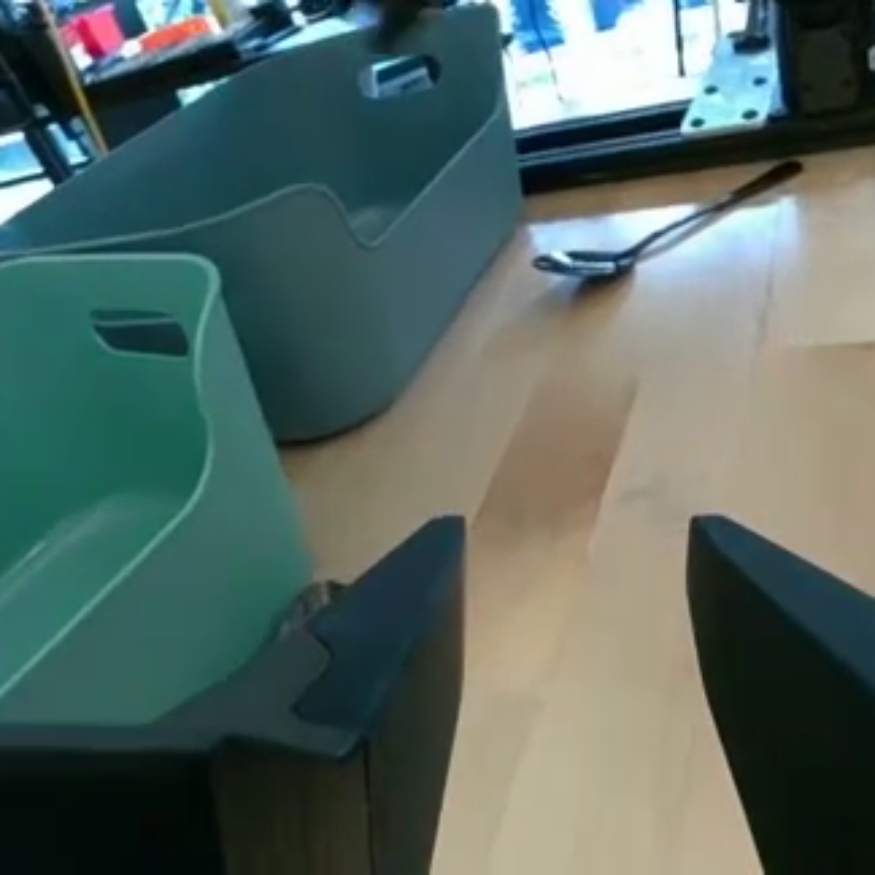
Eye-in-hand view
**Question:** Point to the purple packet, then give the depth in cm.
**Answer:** I don't see any purple packet in this image.

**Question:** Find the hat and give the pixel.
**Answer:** No hat in view, so I can't say.

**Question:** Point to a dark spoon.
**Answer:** (592, 263)

